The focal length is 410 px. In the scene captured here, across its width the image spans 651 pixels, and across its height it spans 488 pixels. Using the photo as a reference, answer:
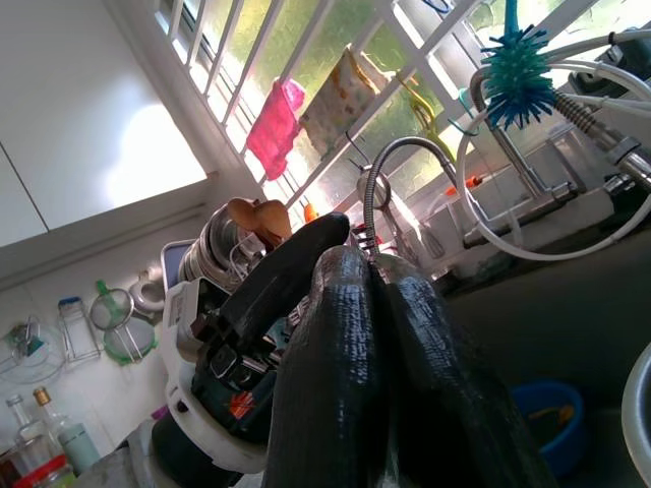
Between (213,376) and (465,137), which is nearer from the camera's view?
(213,376)

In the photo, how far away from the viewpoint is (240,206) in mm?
868

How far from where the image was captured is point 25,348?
1.144 metres

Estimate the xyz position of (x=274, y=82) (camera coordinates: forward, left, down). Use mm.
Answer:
(933, 119, -358)

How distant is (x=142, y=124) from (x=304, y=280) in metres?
1.225

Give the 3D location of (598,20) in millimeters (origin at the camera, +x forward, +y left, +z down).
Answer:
(503, -343, -272)

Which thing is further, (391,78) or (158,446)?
(391,78)

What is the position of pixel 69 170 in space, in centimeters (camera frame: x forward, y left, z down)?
(108.5, 69.3, -18.1)

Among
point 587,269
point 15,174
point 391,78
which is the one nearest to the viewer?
point 587,269

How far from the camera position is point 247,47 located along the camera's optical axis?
3.323 ft

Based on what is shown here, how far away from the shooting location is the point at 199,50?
115.7 centimetres

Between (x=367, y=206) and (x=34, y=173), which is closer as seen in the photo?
(x=367, y=206)

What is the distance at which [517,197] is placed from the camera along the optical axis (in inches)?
23.33

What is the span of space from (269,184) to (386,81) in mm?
496

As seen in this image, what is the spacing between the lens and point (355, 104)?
0.786 metres

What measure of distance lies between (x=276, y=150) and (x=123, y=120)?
530 millimetres

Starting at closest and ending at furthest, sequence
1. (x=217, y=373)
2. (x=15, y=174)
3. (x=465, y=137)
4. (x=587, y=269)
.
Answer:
(x=217, y=373) < (x=587, y=269) < (x=465, y=137) < (x=15, y=174)

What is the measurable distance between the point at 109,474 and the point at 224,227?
0.845 m

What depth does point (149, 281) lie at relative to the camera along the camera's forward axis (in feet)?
4.302

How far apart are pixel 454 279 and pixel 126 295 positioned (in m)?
1.029

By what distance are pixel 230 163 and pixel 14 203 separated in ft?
1.818

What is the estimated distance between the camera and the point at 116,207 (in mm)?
1106

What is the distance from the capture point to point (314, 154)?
942 mm
